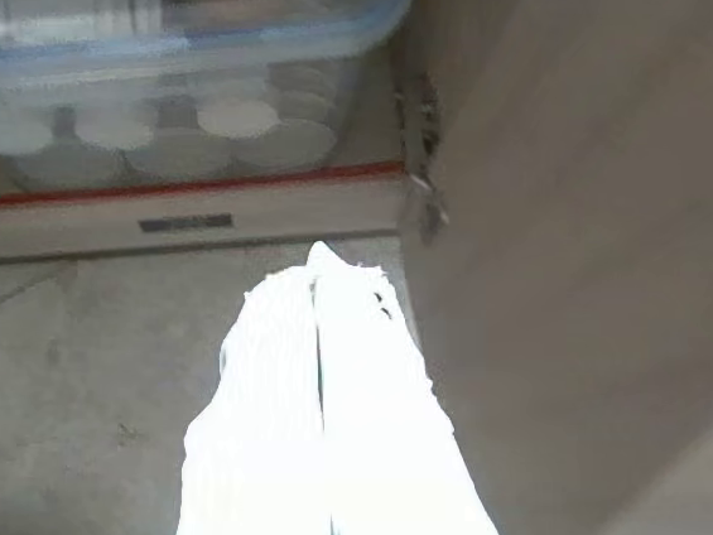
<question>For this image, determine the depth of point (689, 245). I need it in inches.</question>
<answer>11.1</answer>
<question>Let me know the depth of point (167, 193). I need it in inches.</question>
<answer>24.4</answer>
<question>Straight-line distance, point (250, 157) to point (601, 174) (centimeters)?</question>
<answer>34.7</answer>
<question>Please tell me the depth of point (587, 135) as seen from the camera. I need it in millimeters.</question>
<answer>341</answer>
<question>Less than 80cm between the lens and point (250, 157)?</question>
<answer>Yes</answer>
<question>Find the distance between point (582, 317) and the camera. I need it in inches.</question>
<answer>14.5</answer>
